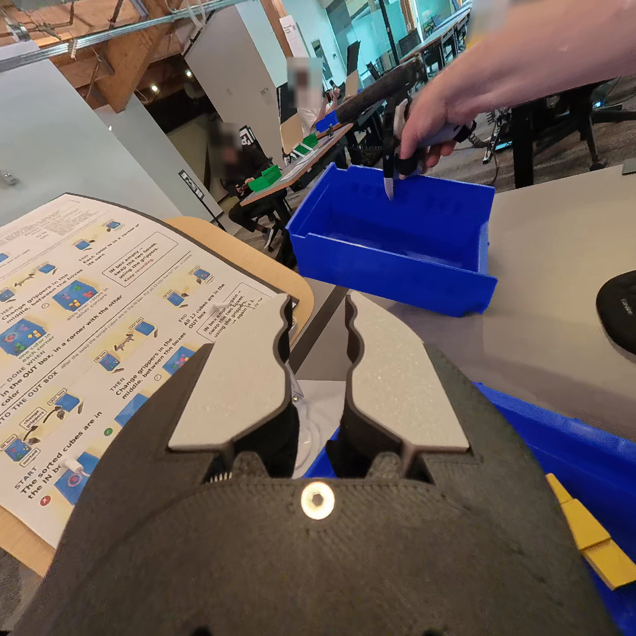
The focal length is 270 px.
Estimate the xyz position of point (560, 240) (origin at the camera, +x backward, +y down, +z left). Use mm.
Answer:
(-413, -120, -375)

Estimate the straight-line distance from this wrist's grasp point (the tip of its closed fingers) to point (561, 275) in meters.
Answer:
0.41

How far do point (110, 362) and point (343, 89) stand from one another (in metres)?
4.47

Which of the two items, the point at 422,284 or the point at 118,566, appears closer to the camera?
the point at 118,566

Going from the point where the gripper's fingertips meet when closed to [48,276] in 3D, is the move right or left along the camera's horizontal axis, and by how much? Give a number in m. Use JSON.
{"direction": "left", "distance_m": 0.299}

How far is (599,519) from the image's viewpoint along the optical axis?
21.0 centimetres

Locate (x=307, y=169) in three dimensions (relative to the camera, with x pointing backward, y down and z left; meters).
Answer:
(-2.200, -1.225, 0.089)

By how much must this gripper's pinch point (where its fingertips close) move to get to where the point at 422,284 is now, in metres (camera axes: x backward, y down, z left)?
(-0.207, -0.034, -0.136)

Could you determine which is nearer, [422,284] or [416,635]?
[416,635]

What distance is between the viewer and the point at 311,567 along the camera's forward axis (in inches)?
1.63

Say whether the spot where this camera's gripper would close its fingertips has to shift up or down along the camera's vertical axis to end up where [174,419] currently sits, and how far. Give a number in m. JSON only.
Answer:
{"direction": "down", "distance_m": 0.036}

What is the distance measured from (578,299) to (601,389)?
12.8 centimetres

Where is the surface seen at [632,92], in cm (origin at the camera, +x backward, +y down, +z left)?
(-188.4, -158.9, -222.3)

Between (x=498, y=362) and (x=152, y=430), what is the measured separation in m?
0.38

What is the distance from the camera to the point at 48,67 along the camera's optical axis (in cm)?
322.1

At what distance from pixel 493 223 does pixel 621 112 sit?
1979 millimetres

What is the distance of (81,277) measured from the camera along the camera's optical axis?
0.974 ft

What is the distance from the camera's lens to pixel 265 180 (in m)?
2.40

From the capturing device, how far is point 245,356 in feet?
0.29

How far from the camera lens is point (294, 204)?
4.45 meters

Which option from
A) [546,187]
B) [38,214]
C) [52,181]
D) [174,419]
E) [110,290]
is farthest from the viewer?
[52,181]

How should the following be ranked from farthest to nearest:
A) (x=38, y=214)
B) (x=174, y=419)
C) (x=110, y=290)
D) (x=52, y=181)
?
(x=52, y=181) → (x=38, y=214) → (x=110, y=290) → (x=174, y=419)

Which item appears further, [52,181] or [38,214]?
[52,181]

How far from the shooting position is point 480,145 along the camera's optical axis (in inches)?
80.57

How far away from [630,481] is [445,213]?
1.347ft

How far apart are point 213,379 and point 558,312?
425mm

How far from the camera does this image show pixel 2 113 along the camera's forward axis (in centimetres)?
297.0
